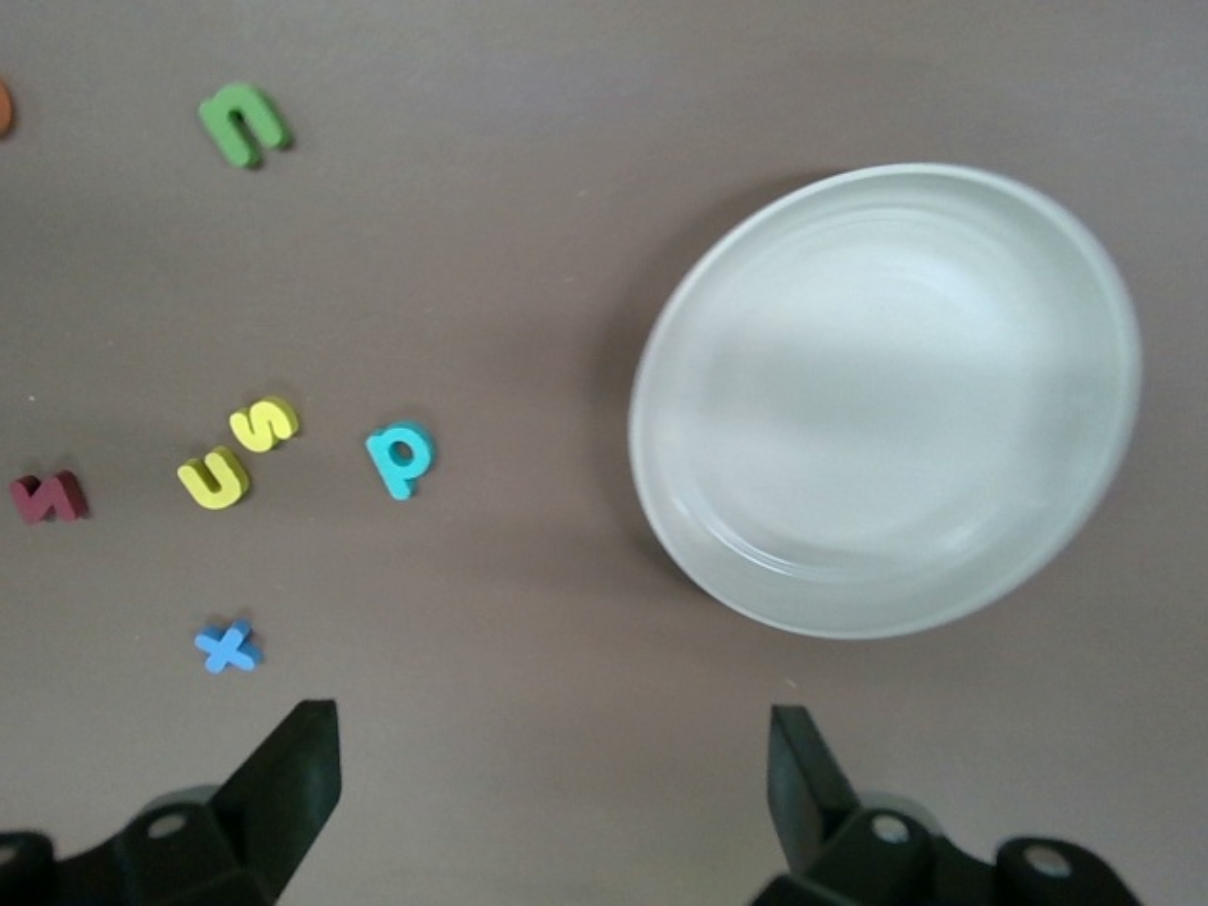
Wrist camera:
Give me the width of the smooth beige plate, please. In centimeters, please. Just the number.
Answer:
20.0
